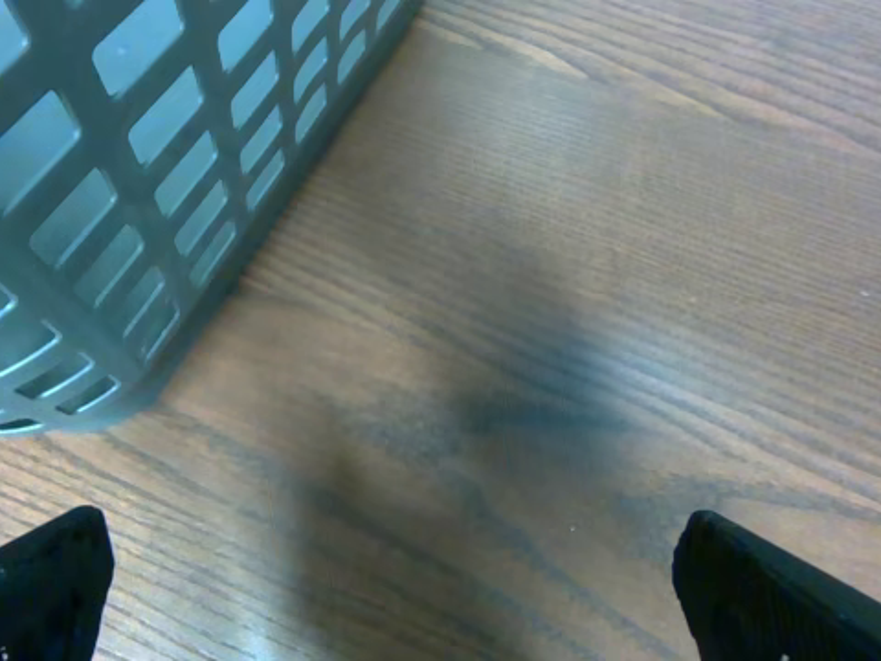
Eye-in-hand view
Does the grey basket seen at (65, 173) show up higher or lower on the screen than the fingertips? Higher
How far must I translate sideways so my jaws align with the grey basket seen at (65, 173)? Left: 6.5 cm
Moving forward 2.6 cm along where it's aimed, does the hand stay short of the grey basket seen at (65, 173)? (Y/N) Y
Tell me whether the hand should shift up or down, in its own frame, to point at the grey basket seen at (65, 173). Up
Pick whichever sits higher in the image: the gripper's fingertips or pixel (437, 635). The gripper's fingertips
